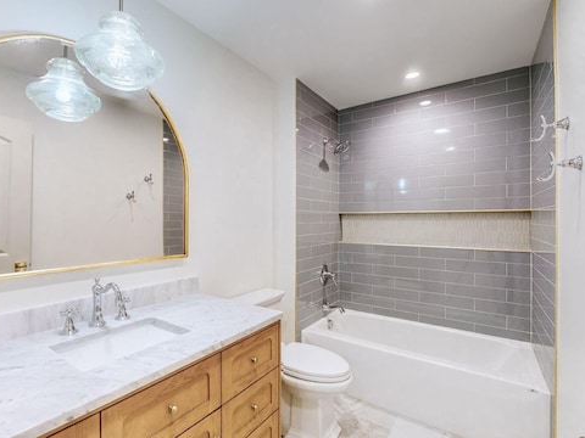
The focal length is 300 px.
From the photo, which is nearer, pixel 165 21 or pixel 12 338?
pixel 12 338

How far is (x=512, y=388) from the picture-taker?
197 cm

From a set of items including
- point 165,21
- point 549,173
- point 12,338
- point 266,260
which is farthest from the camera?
point 266,260

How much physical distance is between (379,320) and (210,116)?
236 centimetres

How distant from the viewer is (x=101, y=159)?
1.35m

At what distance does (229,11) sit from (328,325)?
259 cm

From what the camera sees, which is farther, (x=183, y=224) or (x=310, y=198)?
(x=310, y=198)

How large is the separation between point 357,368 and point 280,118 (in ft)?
6.89

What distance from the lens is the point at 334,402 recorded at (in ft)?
7.17

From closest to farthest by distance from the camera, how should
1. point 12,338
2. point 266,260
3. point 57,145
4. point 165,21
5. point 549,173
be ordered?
point 12,338
point 57,145
point 165,21
point 549,173
point 266,260

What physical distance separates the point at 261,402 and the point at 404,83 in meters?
2.66

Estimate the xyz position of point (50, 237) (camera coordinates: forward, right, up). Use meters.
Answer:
(1.16, -1.01, -0.08)

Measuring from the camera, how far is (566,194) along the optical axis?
155 cm

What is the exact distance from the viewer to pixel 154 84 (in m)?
1.56

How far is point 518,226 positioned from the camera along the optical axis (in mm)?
2622

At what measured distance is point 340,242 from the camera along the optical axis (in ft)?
10.7

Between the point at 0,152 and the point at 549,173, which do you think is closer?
the point at 0,152

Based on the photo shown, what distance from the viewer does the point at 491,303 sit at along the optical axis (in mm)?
2676

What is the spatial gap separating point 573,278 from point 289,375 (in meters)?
1.48

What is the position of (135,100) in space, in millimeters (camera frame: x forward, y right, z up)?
(1483, -812, 611)

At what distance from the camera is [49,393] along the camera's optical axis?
2.30ft

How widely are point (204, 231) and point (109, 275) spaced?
63 cm

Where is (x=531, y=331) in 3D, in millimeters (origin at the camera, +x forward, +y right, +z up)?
(2509, 1785, -854)
